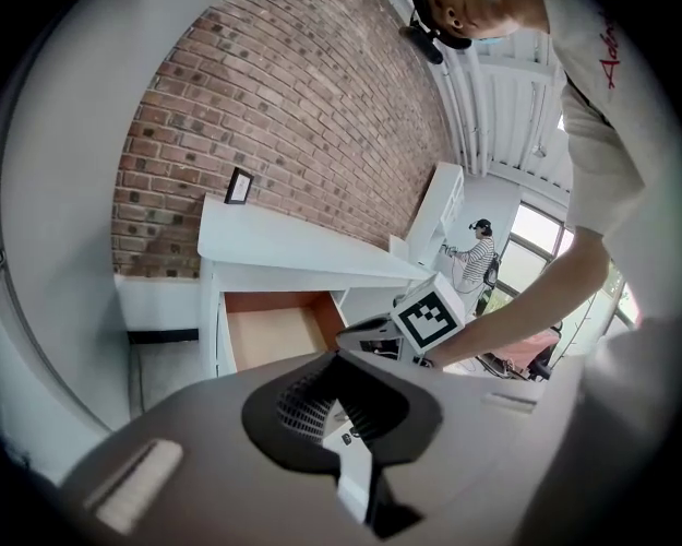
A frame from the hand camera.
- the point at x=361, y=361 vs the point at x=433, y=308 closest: The point at x=361, y=361.
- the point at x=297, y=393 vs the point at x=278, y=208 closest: The point at x=297, y=393.
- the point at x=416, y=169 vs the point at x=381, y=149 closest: The point at x=381, y=149.
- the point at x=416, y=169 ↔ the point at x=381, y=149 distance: 64 cm.
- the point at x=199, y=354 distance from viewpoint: 65 cm.
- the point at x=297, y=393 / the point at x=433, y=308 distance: 16 cm.
